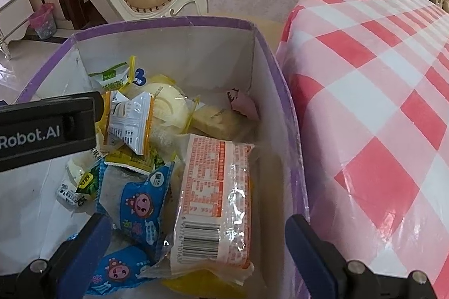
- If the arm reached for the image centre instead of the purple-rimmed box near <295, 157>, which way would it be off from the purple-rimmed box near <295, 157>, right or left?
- Left
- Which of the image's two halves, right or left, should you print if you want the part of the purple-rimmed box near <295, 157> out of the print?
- Left
